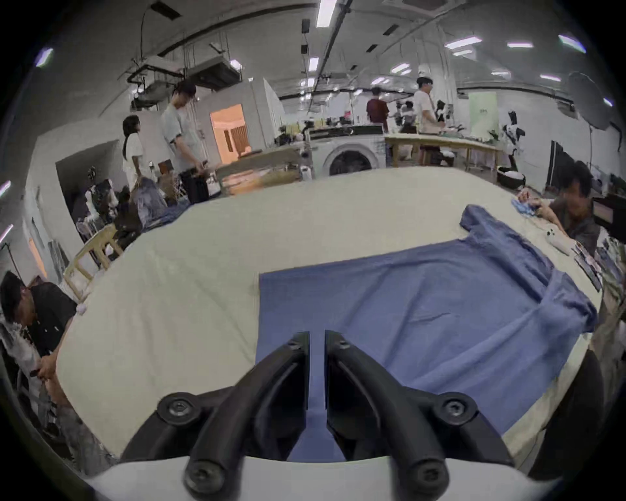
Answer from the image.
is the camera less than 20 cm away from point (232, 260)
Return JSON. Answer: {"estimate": false}
